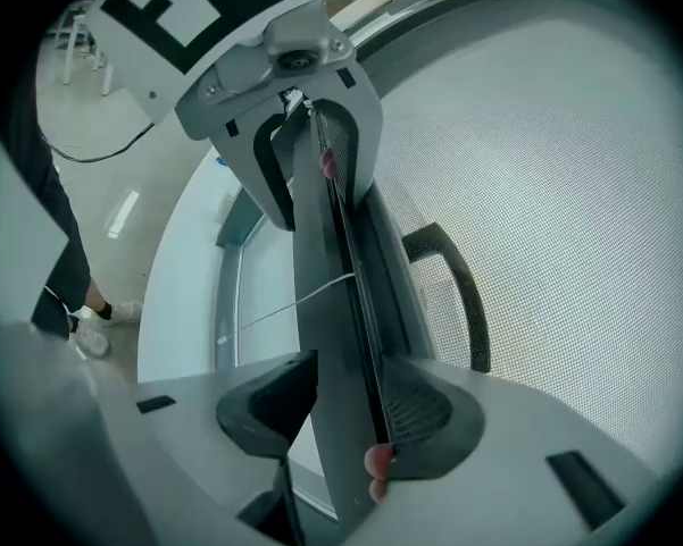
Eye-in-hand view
How far is the surface at [374, 153] to the surface at [259, 317]?
Approximately 569 mm.

How much deeper does the surface at [207, 310] sit in the image than the surface at [418, 317]?
Approximately 486 mm.

I'd like to know how much farther the surface at [328, 418] is than the surface at [419, 396] from where the camera is.
Approximately 63 mm.

Order the surface at [259, 317] and the surface at [374, 153] by distance to the camera: which is closest?
The surface at [374, 153].

What's the camera depth reading for the surface at [360, 165]?
Approximately 111 mm.

What is the true 3D distance from the surface at [207, 310] to the surface at [360, 165]?
Approximately 772 mm.

